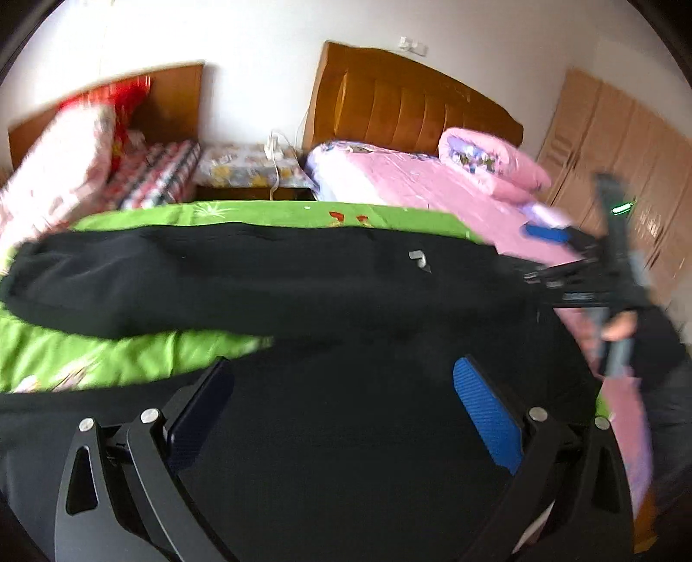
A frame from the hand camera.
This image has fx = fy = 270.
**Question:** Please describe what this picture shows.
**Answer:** The picture shows a bedroom with wooden headboards, colorful bedding and a wardrobe, with black garments spread over a green cover in the foreground and a hand holding a gripper-like device at the right.

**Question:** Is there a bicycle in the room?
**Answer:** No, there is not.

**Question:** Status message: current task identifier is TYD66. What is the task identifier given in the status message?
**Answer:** TYD66

**Question:** Find the distance between the spot at (470,179) and the camera. Measure in cm. Round it.
**Answer:** 129 cm.

**Question:** What is the distance between the camera and the small silver logo @ (417,257) (cm)? Round it.
**Answer:** 38 cm.

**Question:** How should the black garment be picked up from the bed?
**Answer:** Gently pinch a fold and lift.

**Question:** Please give distance of the nightstand @ (246,167) from the small silver logo @ (417,257). Measure in cm. Round it.
**Answer:** 97 cm.

